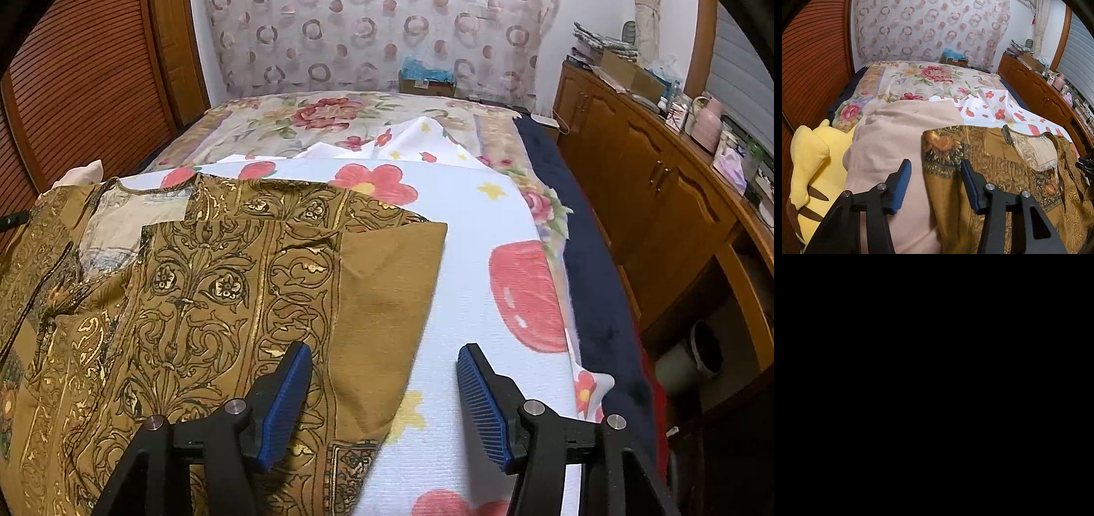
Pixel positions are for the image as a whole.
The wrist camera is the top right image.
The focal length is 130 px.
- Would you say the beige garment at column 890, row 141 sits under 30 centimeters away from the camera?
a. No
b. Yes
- b
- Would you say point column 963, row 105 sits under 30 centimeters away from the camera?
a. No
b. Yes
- a
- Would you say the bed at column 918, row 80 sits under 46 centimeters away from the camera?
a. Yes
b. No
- b
